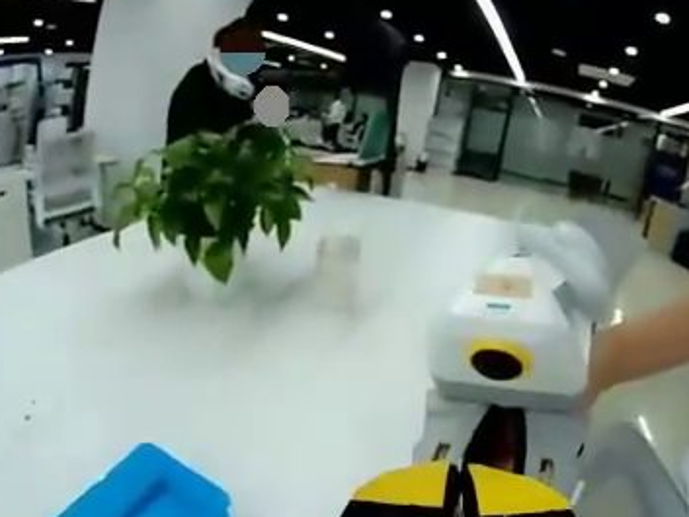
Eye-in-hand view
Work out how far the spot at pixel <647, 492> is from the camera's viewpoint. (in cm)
22.7 centimeters

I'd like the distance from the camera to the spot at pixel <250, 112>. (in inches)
65.0 inches

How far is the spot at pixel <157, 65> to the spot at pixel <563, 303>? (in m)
3.411 meters

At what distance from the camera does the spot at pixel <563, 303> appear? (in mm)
152 millimeters

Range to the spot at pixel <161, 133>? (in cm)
299.1 centimeters

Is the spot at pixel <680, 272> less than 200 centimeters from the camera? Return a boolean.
False

